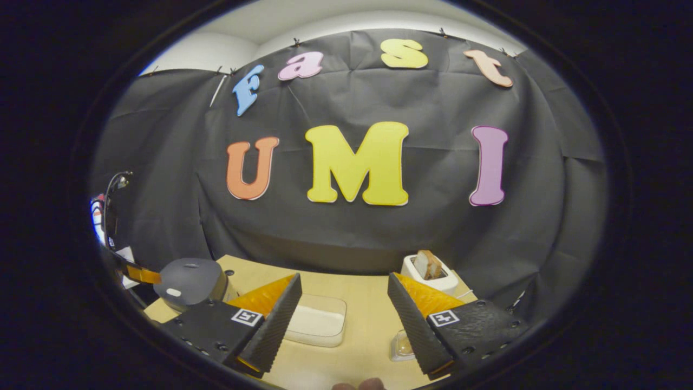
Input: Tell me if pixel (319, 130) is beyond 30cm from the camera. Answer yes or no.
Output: yes
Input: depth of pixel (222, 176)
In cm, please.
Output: 76.3cm
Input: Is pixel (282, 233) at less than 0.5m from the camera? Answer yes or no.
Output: no
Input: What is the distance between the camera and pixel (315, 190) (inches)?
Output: 25.0in
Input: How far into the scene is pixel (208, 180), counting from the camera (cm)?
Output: 79.2cm
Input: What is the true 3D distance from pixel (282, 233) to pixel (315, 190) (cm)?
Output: 25.3cm
